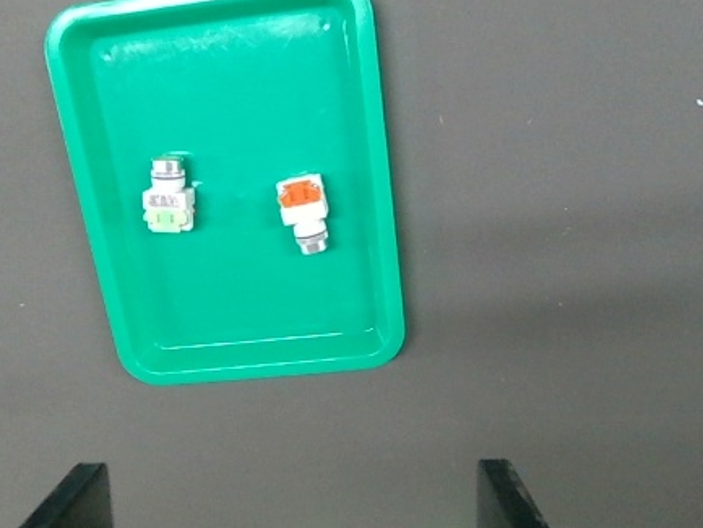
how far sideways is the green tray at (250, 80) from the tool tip Left 61 mm
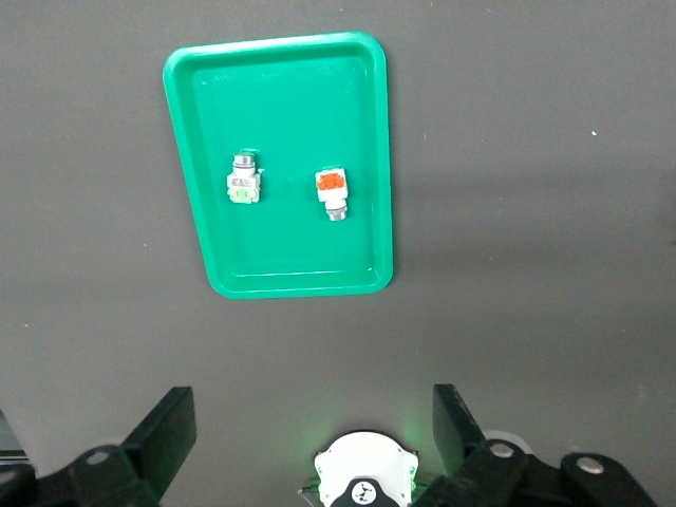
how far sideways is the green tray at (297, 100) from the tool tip Left 45 mm
